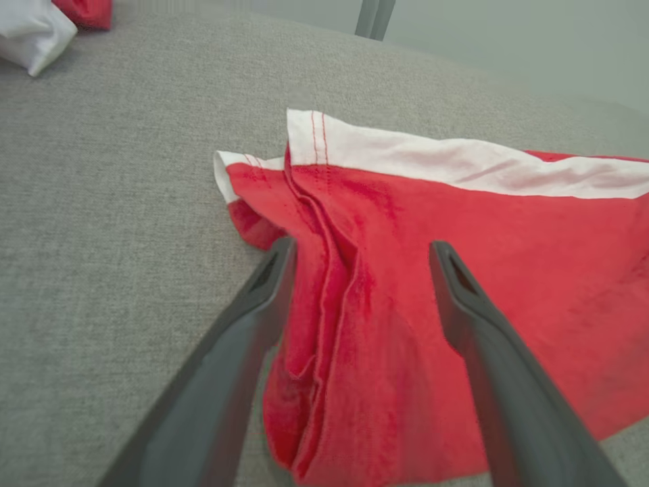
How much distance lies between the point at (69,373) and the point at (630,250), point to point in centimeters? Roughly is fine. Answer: roughly 27 centimetres
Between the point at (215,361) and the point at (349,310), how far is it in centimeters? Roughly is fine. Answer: roughly 6 centimetres
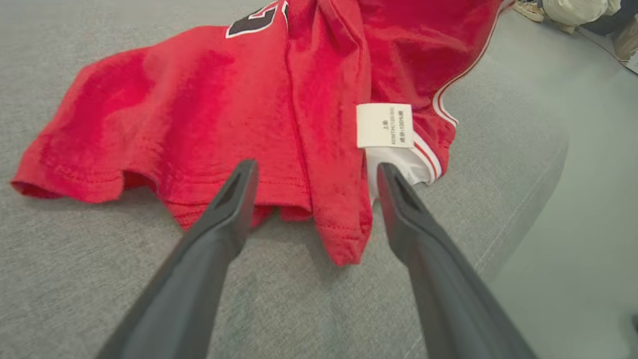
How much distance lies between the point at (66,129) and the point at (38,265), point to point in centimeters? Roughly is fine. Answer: roughly 7 centimetres
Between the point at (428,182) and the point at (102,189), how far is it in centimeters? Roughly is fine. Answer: roughly 22 centimetres
